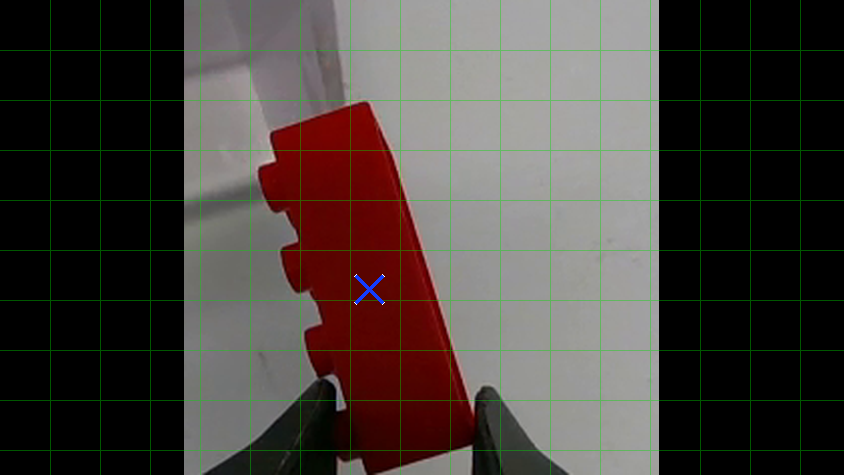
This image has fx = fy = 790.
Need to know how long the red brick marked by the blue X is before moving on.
approximately 63 millimeters

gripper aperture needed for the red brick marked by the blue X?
approximately 20 millimeters

